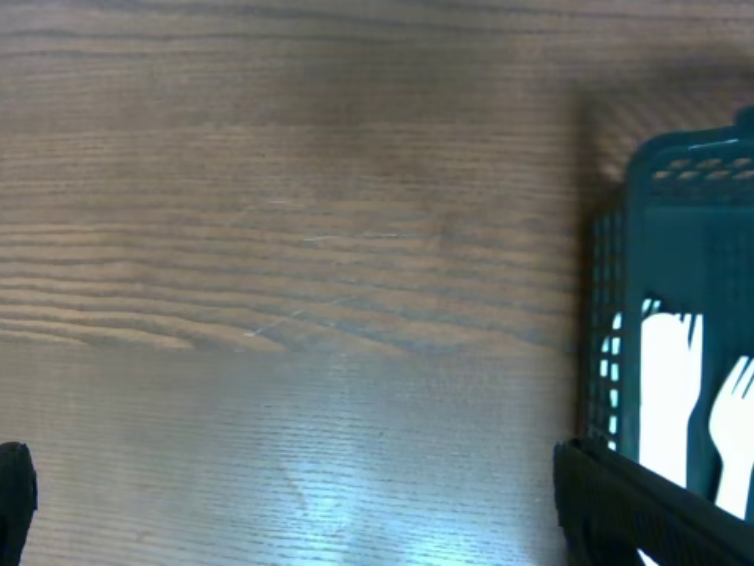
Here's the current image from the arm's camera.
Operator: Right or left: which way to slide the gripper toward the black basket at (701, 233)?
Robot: Confirmed: right.
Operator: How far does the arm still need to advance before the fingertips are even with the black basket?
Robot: Close to 19.4 cm.
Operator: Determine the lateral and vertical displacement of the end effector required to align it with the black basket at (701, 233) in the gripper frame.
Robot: It's 21.8 cm right and 2.6 cm down.
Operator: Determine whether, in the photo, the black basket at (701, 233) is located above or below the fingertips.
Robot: In the photo, the black basket at (701, 233) is above the fingertips.
